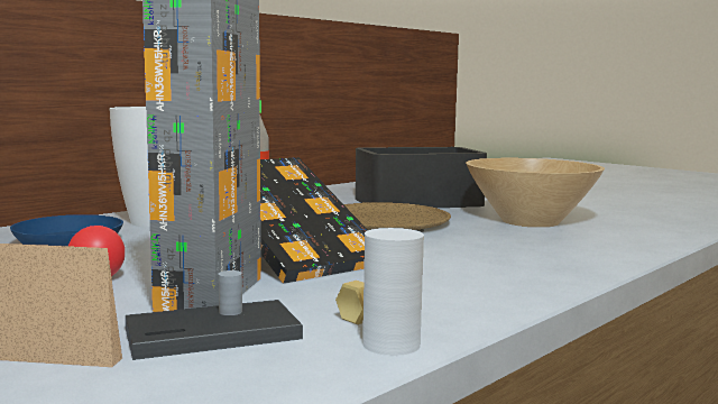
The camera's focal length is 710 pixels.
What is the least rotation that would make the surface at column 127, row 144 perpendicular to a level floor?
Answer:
Around 5 degrees
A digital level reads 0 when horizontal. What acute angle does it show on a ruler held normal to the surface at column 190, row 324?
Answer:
Around 90 degrees
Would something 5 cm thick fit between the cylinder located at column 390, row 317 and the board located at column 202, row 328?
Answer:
No
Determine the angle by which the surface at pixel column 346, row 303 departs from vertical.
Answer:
Around 0 degrees
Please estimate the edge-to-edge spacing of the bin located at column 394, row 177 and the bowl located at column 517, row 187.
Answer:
Around 3 cm
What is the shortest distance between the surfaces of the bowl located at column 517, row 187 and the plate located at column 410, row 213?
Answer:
Around 5 cm
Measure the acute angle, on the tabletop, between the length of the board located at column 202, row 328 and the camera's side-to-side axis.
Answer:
Around 22 degrees
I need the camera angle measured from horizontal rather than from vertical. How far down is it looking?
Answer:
Around 10 degrees
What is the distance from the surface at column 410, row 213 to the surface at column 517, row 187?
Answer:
Around 14 cm
